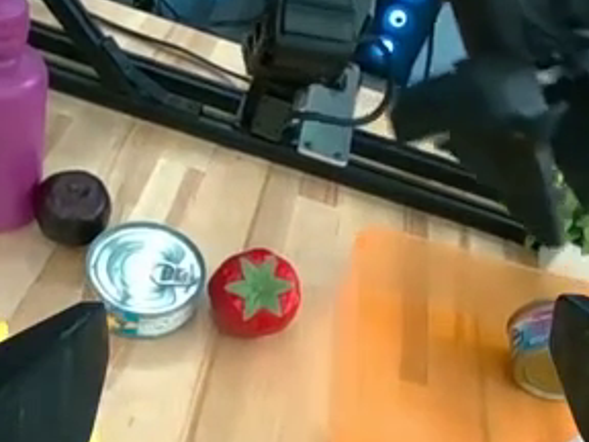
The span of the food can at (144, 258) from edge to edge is 8.0 centimeters.
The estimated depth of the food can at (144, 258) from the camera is 48.3 centimeters.
